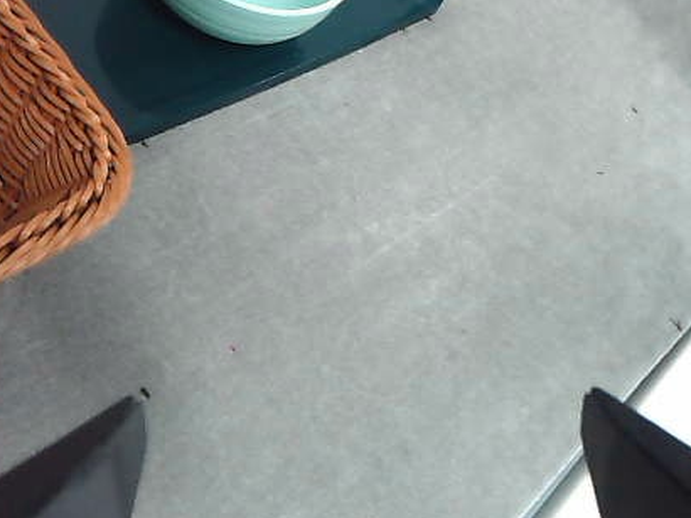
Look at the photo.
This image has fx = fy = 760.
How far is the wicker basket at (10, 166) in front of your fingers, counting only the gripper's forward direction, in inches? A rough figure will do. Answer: Close to 8 in.
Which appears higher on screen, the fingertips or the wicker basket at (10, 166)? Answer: The wicker basket at (10, 166) is higher in the shot.
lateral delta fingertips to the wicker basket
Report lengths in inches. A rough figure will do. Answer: About 6 in left.
